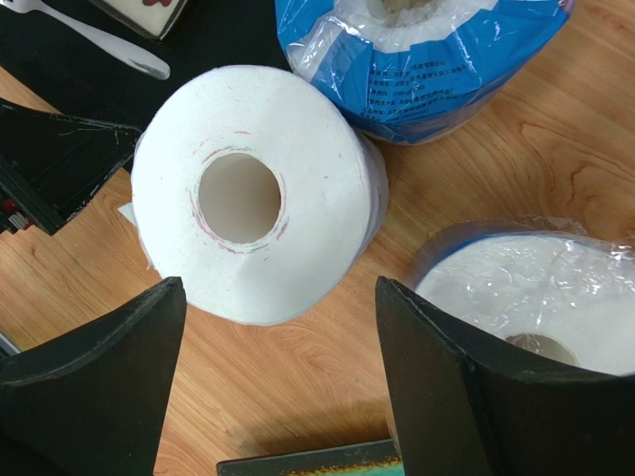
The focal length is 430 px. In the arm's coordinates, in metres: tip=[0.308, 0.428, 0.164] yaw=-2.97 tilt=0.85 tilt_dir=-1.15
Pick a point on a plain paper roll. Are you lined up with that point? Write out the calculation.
Plain paper roll: at (258, 188)
Spot straight below the gripper: (297, 273)
Error right in the image ≈ -0.020 m
Error up in the image ≈ 0.035 m
Image right, in the arm's axes = (cos(yaw), sin(yaw)) = (cos(-2.97), sin(-2.97)) = (-0.985, -0.171)
Image up, in the arm's axes = (-sin(yaw), cos(yaw)) = (0.171, -0.985)
Move = error right × image right + error up × image up = -0.020 × (-0.985, -0.171) + 0.035 × (0.171, -0.985) = (0.026, -0.031) m
Goal = tip + move = (0.308, 0.428) + (0.026, -0.031) = (0.334, 0.397) m
Distance to move = √(0.026² + (-0.031)²) = 0.040 m
Lined up (within 0.02 m)? 0.040 ≥ 0.02, so no
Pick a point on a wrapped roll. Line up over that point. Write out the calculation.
Wrapped roll: at (558, 298)
Spot straight below the gripper: (297, 273)
Error right in the image ≈ 0.099 m
Error up in the image ≈ -0.008 m
Image right, in the arm's axes = (cos(yaw), sin(yaw)) = (cos(-2.97), sin(-2.97)) = (-0.985, -0.171)
Image up, in the arm's axes = (-sin(yaw), cos(yaw)) = (0.171, -0.985)
Move = error right × image right + error up × image up = 0.099 × (-0.985, -0.171) + (-0.008) × (0.171, -0.985) = (-0.099, -0.009) m
Goal = tip + move = (0.308, 0.428) + (-0.099, -0.009) = (0.209, 0.419) m
Distance to move = √((-0.099)² + (-0.009)²) = 0.099 m
Lined up before moving (within 0.02 m)? 0.099 ≥ 0.02, so no
